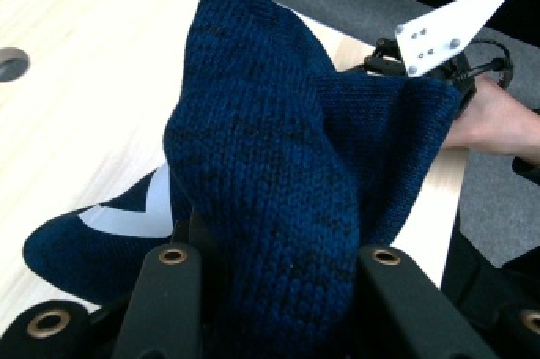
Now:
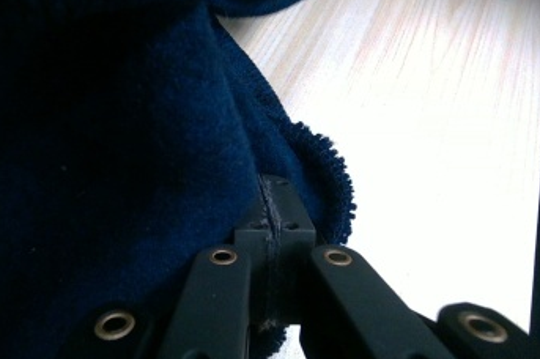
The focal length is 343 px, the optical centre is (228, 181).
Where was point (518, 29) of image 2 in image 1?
[435, 200]
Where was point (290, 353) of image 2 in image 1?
out of view
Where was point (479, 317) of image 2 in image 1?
on the gripper
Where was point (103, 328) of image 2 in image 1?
on the gripper
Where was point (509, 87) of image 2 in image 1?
[426, 241]
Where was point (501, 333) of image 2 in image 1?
on the gripper
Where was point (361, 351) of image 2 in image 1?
on the gripper
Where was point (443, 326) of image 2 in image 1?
on the gripper
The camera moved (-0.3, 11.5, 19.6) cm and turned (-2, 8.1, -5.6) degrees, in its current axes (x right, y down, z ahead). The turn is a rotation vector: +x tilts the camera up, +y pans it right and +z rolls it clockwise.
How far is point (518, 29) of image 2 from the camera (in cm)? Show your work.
In image 1: (435, 200)
Lens distortion: small
With the camera's turn undone = (435, 200) rotated by (2, -8.1, 5.6) degrees = (371, 204)
Shift in y = 204 - 29 = 175 px
Pixels from centre = 204 - 181 = 23 px
Depth = (focal length * move down - pixels from centre * move ahead) / shift = (343 * 11.5 - 23 * 19.6) / 175 = (3944.5 - 450.8) / 175 = 3493.7 / 175 = 20.0 cm
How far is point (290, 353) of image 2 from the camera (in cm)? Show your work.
In image 1: out of view, so can't triangulate
Estimated depth ~ 8.8 cm
